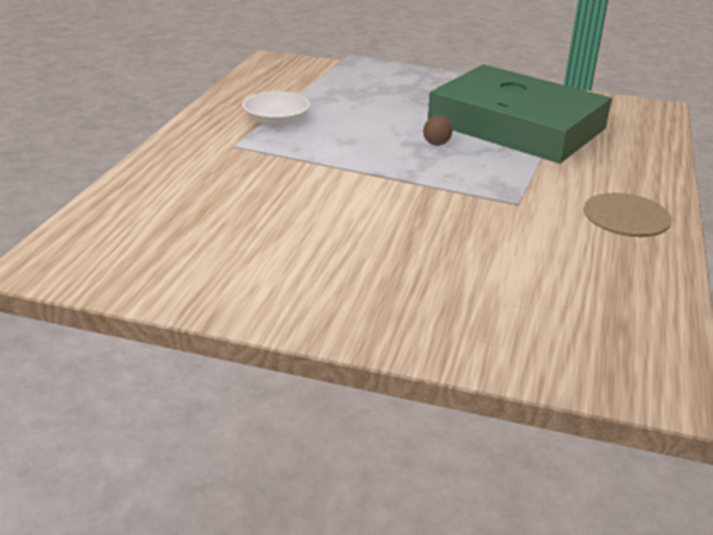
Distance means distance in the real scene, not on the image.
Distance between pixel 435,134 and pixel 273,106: 0.25 m
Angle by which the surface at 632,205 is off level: 0 degrees
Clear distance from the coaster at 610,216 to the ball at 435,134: 0.21 m
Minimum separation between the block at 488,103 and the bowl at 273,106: 0.17 m
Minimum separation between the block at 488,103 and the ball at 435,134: 0.03 m
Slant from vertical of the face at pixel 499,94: 86 degrees
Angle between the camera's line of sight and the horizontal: 33 degrees
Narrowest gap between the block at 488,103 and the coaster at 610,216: 0.09 m
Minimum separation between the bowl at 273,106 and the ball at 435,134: 0.17 m
